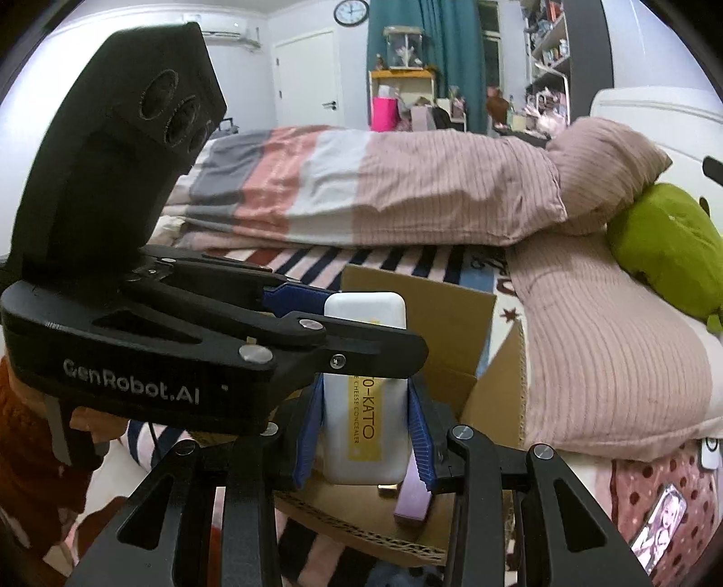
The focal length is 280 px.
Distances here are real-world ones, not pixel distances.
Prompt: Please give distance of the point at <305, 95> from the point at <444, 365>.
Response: about 138.2in

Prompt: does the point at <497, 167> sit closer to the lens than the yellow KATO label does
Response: no

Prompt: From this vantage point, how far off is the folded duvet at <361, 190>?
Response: about 21.4in

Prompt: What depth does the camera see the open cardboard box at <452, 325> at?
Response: about 8.3in

